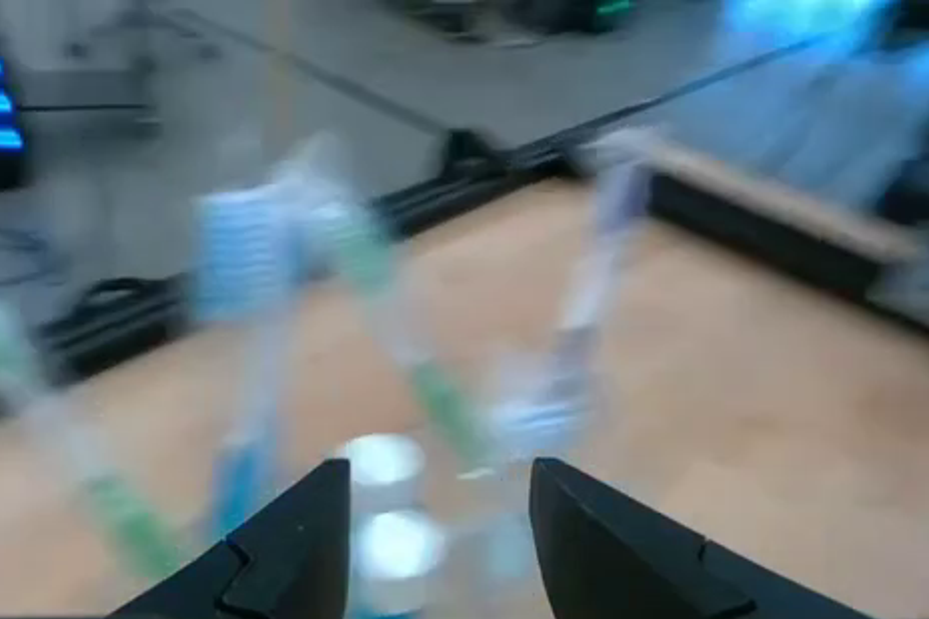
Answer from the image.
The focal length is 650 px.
How far does the cup at pixel x=393, y=545 sit to either side of the jaws in centimeters?
-> Left: 0.6 cm
Give the along-axis distance from the fingertip plane to the cup at pixel x=393, y=545.
A. 5.2 cm
B. 9.2 cm
-> A. 5.2 cm
Before grasping, in my camera's picture, do I need to go up or down to point straight at the cup at pixel x=393, y=545?
A. down
B. up
-> A. down
